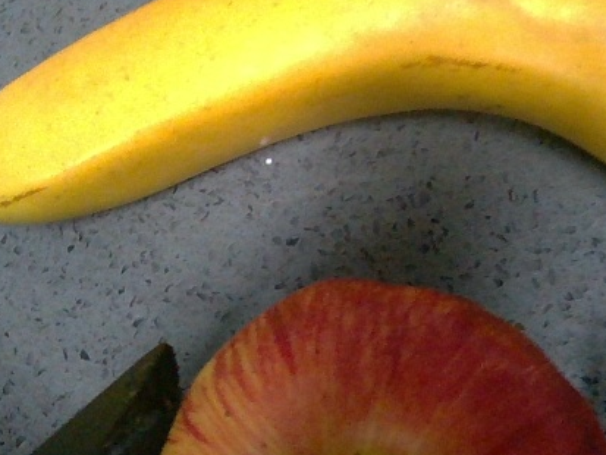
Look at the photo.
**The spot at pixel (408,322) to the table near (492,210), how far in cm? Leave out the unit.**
7.3

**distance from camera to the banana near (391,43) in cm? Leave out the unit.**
11.4

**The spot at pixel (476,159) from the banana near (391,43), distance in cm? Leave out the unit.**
4.1

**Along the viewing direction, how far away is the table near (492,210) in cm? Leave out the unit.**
13.6

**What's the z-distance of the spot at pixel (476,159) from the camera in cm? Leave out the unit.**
14.0

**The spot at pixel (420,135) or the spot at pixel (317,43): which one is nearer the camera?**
spot at pixel (317,43)

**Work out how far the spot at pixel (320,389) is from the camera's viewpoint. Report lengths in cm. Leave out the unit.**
7.0

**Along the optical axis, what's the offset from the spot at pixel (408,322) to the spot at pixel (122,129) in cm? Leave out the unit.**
5.8

